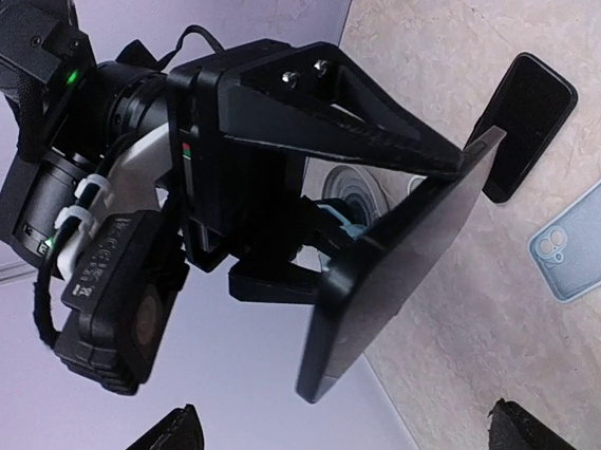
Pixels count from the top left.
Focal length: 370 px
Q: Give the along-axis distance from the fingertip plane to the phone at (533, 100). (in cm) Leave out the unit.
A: 27
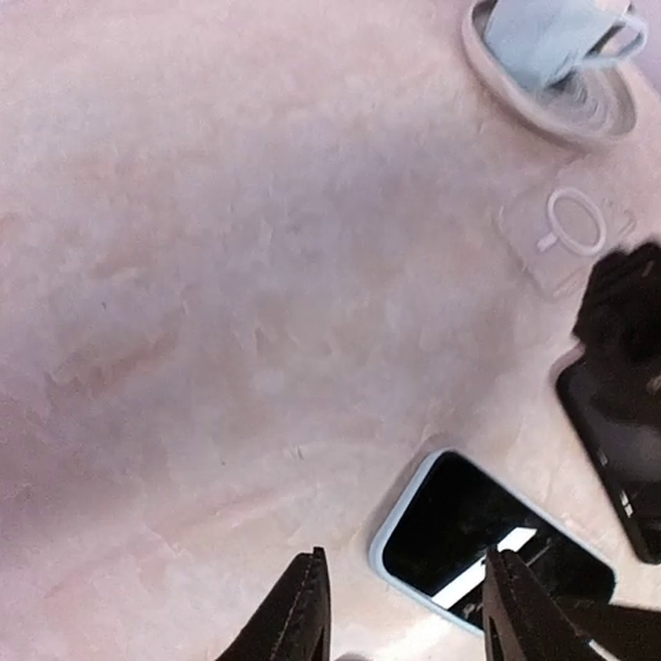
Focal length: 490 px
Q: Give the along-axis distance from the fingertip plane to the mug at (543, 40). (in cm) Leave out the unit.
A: 29
